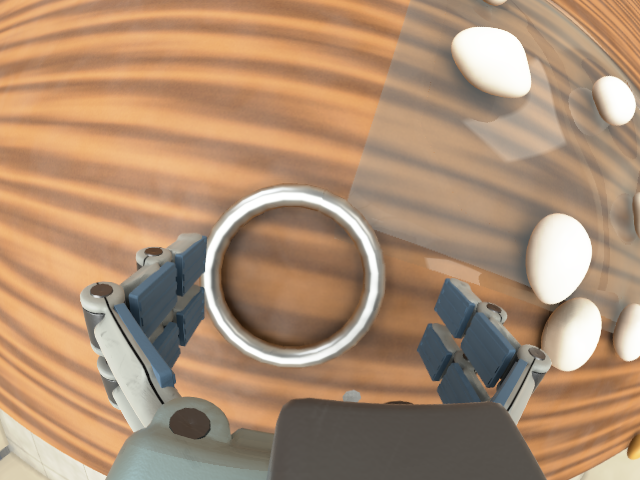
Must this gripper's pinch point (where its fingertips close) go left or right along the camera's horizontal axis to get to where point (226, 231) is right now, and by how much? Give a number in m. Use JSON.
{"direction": "left", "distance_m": 0.054}

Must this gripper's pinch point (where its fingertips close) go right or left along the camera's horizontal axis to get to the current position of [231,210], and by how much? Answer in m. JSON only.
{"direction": "left", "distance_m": 0.052}

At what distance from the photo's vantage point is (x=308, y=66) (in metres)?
0.179

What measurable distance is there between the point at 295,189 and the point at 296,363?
103 millimetres

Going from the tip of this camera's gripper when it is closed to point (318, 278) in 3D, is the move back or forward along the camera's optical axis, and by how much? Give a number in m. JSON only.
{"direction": "forward", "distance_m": 0.036}

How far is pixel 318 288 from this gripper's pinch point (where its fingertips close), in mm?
36

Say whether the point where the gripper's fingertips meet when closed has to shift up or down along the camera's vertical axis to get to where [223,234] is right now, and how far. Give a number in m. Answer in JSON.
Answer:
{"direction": "up", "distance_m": 0.034}

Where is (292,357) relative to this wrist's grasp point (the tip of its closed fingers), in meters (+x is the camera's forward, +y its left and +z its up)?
(0.022, 0.018, -0.040)

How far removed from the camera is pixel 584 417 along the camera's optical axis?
0.677 feet

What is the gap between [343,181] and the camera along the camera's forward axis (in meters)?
0.182

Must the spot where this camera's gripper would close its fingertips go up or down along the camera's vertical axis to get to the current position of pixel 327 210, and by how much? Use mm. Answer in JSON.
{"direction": "up", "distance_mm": 47}

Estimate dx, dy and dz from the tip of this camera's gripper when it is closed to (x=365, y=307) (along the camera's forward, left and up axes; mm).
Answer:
(24, -26, -9)

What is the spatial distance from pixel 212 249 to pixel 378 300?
0.332ft

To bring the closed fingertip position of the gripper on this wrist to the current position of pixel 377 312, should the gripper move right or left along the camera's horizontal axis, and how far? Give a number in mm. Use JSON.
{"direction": "right", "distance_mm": 33}

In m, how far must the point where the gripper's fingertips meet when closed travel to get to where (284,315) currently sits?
0.045

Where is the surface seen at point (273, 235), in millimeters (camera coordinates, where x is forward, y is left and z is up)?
(180, 28, 3)

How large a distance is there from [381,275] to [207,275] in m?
0.101

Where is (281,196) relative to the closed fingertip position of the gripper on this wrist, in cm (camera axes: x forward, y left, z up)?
(1.8, 2.3, 5.5)

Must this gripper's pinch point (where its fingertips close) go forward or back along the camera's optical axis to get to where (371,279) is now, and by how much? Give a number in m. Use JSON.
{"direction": "forward", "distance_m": 0.023}

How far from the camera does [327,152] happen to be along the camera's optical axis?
7.12 inches
